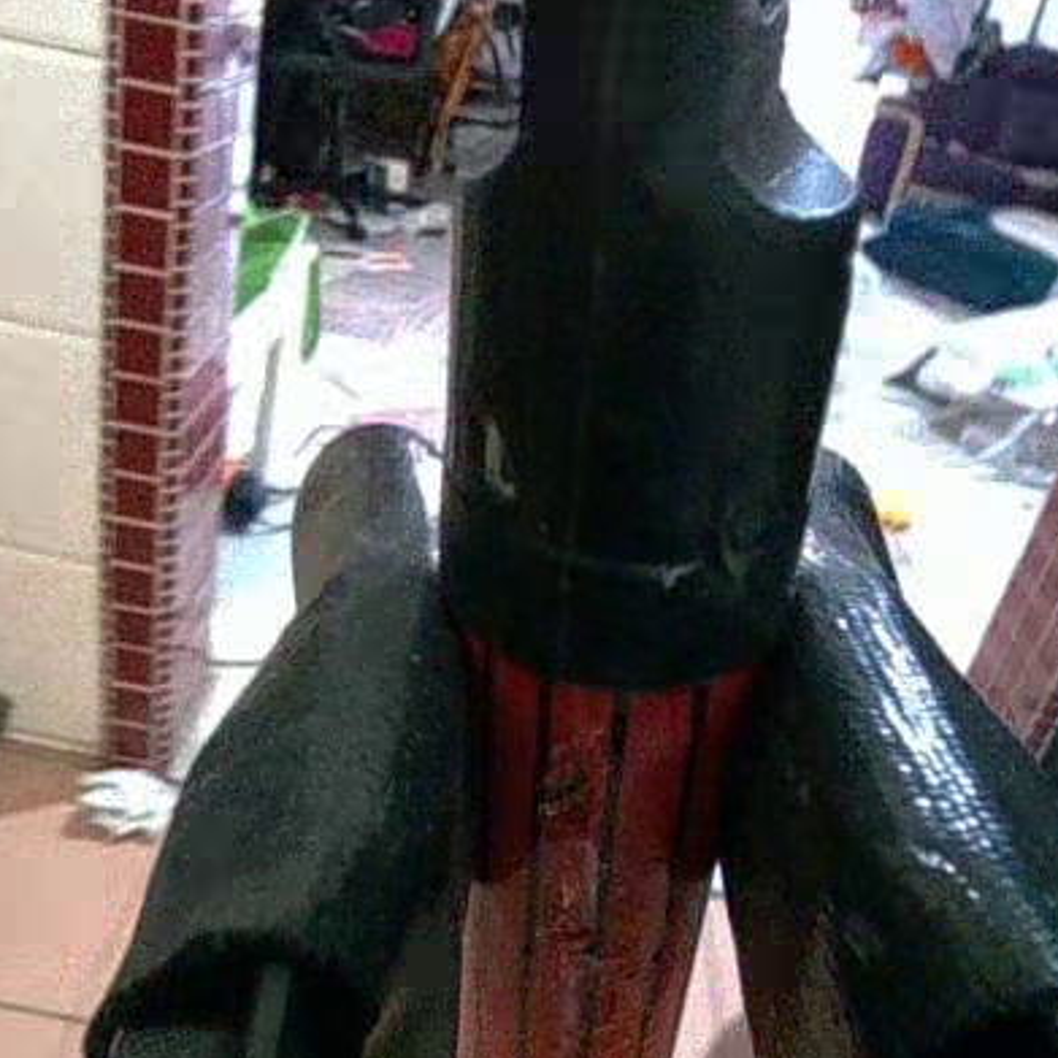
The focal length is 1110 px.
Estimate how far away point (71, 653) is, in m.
1.099
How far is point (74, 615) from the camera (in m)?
1.077
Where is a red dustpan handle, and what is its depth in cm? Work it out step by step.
Position in the image: (599, 902)
Edge pixels: (483, 880), (708, 892)
Apparent span = √((708 - 483)² + (892 - 880)²) = 225 px
True span ≈ 1.7 cm
Distance from the camera = focal length · true span / apparent span = 1110 · 1.7 / 225 = 8.4 cm
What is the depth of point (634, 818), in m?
0.075
